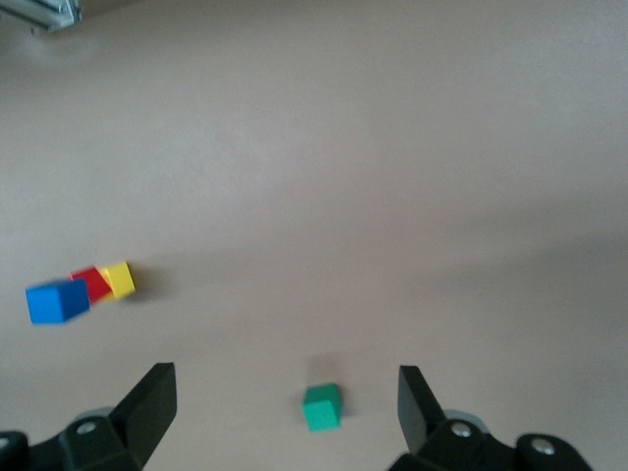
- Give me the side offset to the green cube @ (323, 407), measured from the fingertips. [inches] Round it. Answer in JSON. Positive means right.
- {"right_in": 1}
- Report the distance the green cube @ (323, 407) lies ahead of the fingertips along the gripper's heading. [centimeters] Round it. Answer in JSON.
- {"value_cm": 37}
